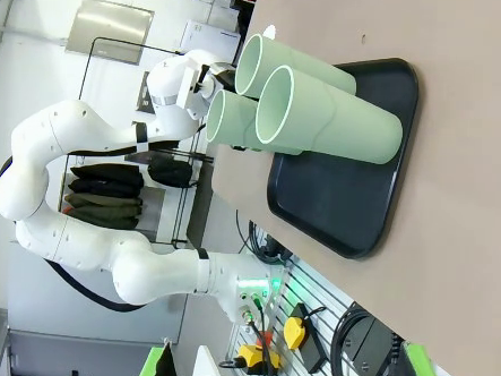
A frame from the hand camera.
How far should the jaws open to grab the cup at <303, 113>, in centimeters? Approximately 7.1 cm.
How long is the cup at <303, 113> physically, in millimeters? It measures roughly 171 mm.
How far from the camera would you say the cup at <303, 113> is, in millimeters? The cup at <303, 113> sits about 395 mm away.
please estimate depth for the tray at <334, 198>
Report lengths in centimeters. About 58.2 cm.
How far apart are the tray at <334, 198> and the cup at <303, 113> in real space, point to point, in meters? It's about 0.206 m.
